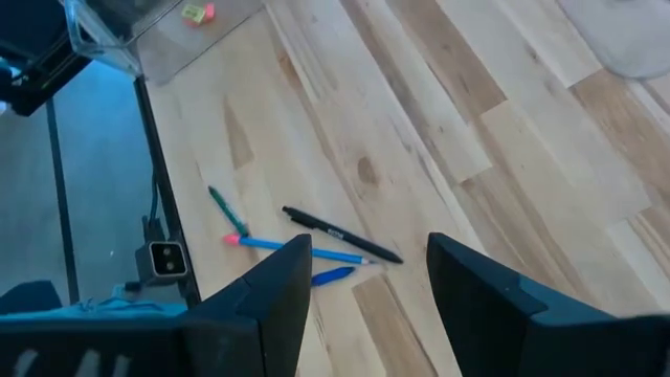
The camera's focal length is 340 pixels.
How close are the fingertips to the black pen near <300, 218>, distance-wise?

Approximately 272 millimeters.

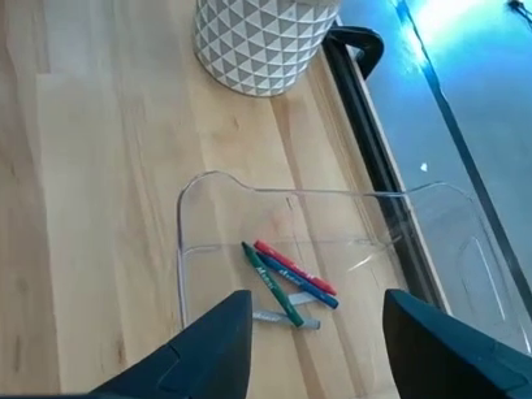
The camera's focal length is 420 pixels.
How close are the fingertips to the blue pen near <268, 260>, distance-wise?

Approximately 275 millimeters.

